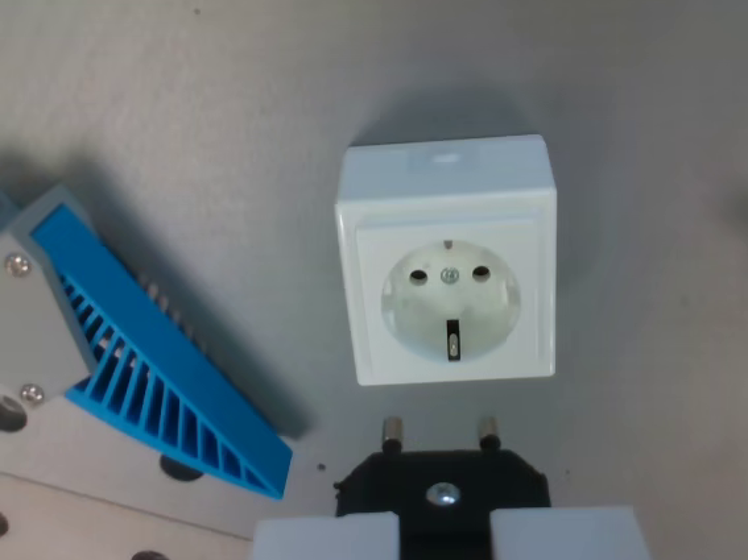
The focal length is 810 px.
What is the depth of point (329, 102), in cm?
25.1
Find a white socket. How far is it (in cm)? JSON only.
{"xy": [446, 224], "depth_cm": 21.7}
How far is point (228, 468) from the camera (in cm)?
28.4
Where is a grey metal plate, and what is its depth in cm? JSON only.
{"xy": [198, 117], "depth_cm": 25.5}
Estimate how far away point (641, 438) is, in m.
0.310
